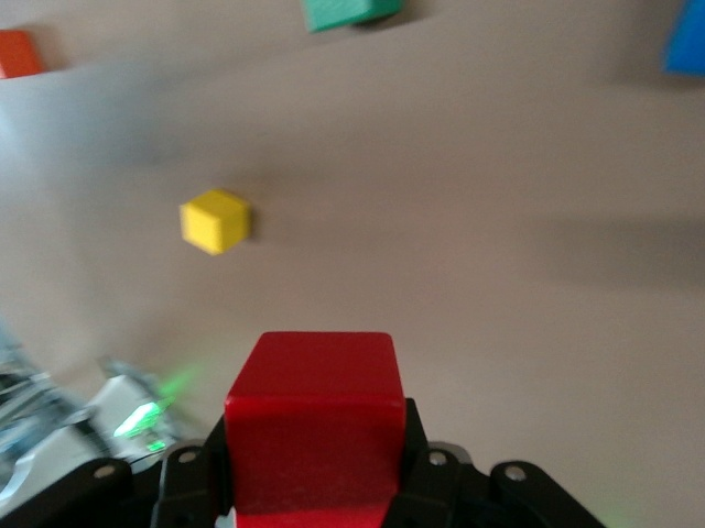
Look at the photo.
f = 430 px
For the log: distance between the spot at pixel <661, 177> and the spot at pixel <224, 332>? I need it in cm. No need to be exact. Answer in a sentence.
The 3D distance between the spot at pixel <661, 177> and the spot at pixel <224, 332> comes to 59 centimetres.
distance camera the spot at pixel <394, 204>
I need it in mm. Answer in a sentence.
In camera coordinates, the spot at pixel <394, 204> has a depth of 396 millimetres.
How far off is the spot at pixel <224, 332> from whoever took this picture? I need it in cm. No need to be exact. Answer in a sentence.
The spot at pixel <224, 332> lies at roughly 67 centimetres from the camera.
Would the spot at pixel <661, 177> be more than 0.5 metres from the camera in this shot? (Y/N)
N.
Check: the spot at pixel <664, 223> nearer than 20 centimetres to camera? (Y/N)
N.
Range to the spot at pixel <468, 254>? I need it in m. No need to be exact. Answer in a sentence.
The camera is separated from the spot at pixel <468, 254> by 0.38 metres.
